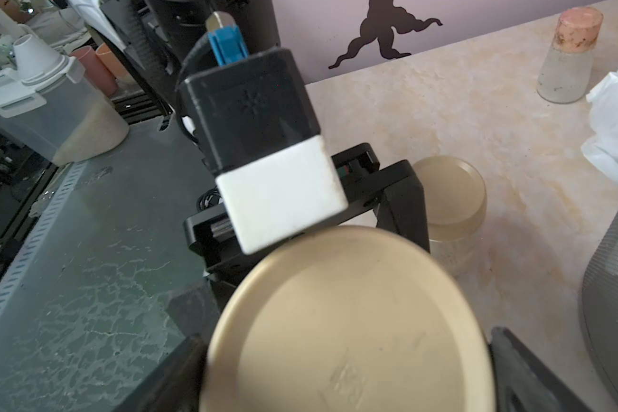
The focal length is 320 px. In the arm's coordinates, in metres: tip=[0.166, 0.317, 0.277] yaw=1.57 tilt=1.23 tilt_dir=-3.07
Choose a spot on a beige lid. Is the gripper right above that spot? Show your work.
Beige lid: pixel (350, 366)
Spot straight below the gripper: (352, 351)
Error right in the image: about 0.001 m
Error up in the image: about -0.005 m
Image right, in the arm's axes = (cos(yaw), sin(yaw)) = (cos(1.57), sin(1.57)) = (0.001, 1.000)
Image up, in the arm's axes = (-sin(yaw), cos(yaw)) = (-1.000, 0.001)
Move = error right * image right + error up * image up = 0.001 * (0.001, 1.000) + (-0.005) * (-1.000, 0.001) = (0.005, 0.001) m
Goal = tip + move = (0.166, 0.317) + (0.005, 0.001) = (0.171, 0.318) m
Distance to move = sqrt(0.005^2 + 0.001^2) = 0.005 m
Lined up (within 0.02 m)? 0.005 < 0.02, so yes
